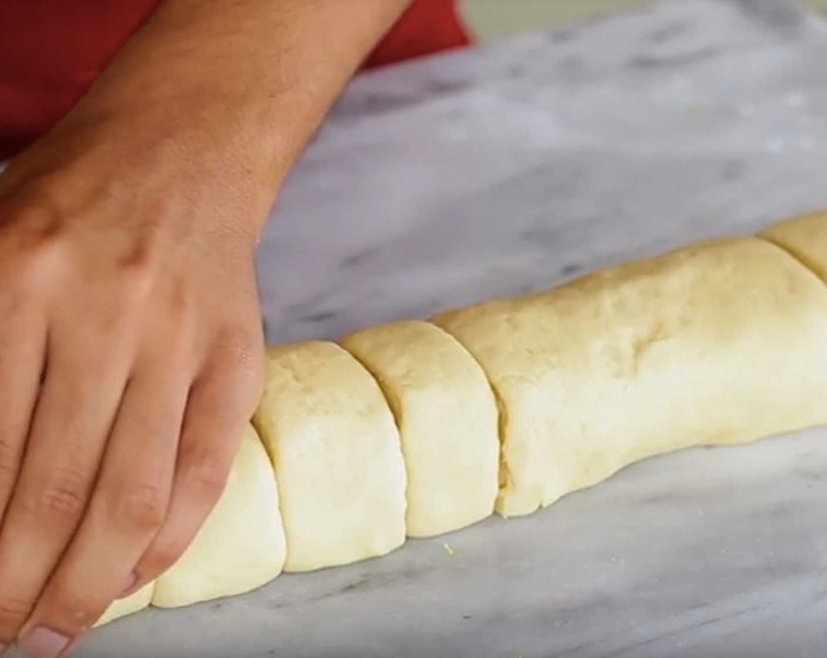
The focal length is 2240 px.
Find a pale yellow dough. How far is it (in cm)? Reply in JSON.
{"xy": [332, 456], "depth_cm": 60.0}
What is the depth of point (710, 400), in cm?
64.0
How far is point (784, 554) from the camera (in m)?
0.616
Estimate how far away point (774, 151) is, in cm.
77.1
